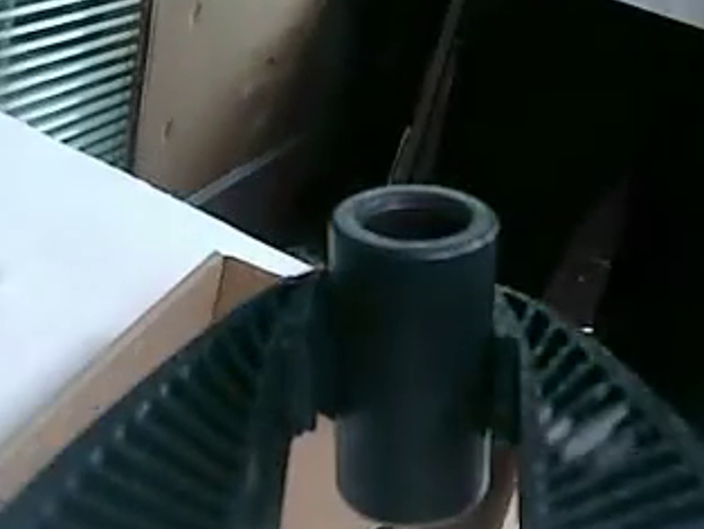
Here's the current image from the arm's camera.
Of the two, the spot at (x=136, y=59) and the sleeve @ (x=417, y=347), the farther is the spot at (x=136, y=59).
Looking at the spot at (x=329, y=185) and the spot at (x=212, y=160), the camera sits closer to the spot at (x=212, y=160).
The spot at (x=689, y=503) is at a depth of 9 centimeters.
In the real scene, the spot at (x=329, y=185) and the sleeve @ (x=417, y=347) are separated by 186 centimeters, point to point.
Between the spot at (x=545, y=282) and the spot at (x=475, y=246), the one more in the foreground is the spot at (x=475, y=246).
From the viewpoint of this photo, the spot at (x=255, y=419) is 11 centimeters away.
As the crow flies, the spot at (x=689, y=503) to the spot at (x=255, y=419) is 4 centimeters.
The real-world distance between the spot at (x=545, y=282) and the spot at (x=136, y=59) is approximately 57 centimeters.
